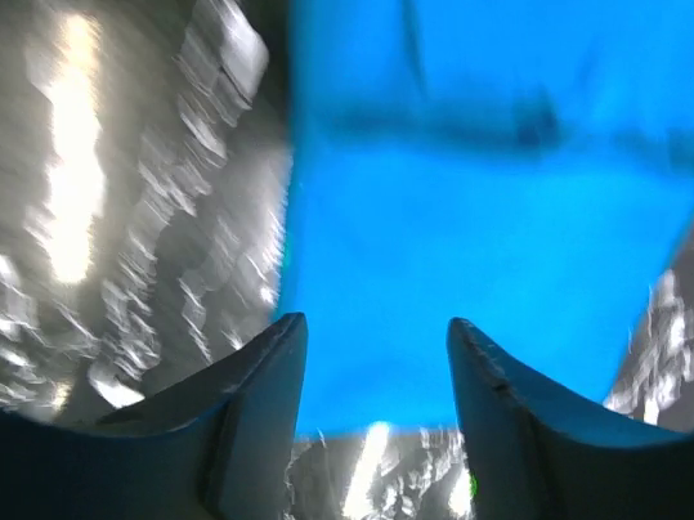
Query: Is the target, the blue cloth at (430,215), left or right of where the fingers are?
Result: Right, I think.
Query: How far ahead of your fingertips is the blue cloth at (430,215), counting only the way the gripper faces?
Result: Roughly 9.7 centimeters.
